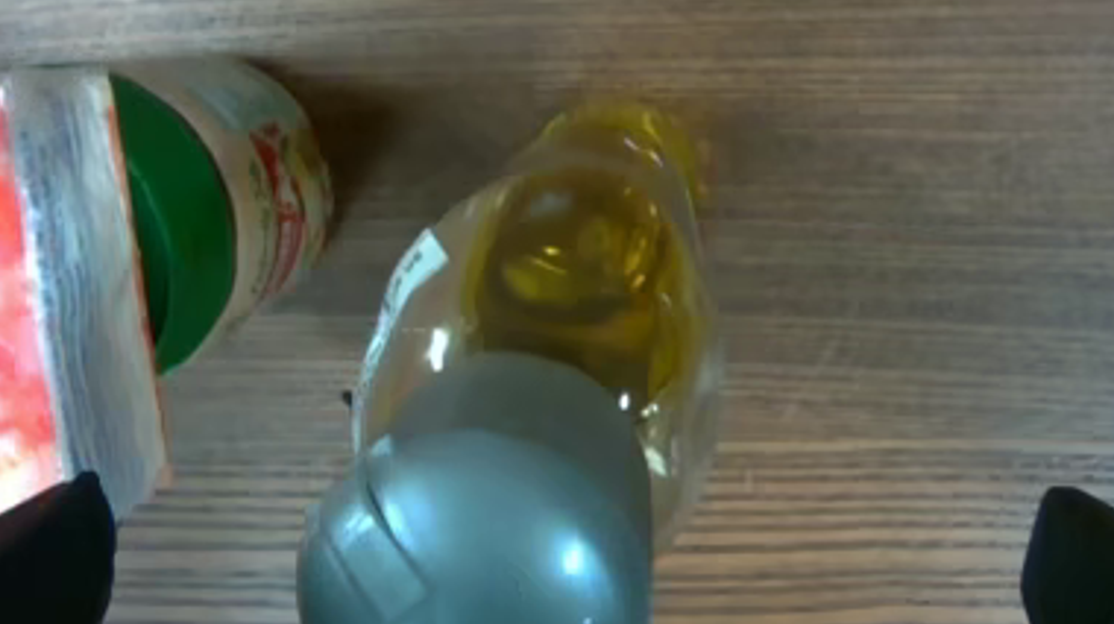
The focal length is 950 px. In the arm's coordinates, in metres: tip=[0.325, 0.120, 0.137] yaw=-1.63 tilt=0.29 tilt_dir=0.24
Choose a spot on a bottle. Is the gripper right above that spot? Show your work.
Bottle: pixel (496, 522)
Spot straight below the gripper: (565, 534)
Gap right in the image ≈ -0.004 m
Gap up in the image ≈ 0.010 m
Image right, in the arm's axes = (cos(yaw), sin(yaw)) = (cos(-1.63), sin(-1.63)) = (-0.059, -0.998)
Image up, in the arm's axes = (-sin(yaw), cos(yaw)) = (0.998, -0.059)
Move = gap right · image right + gap up · image up = -0.004 · (-0.059, -0.998) + 0.010 · (0.998, -0.059) = (0.010, 0.003) m
Goal = tip + move = (0.325, 0.120) + (0.010, 0.003) = (0.335, 0.123) m
Distance to move = √(0.010² + 0.003²) = 0.010 m
Lined up (within 0.02 m)? 0.010 < 0.02, so yes
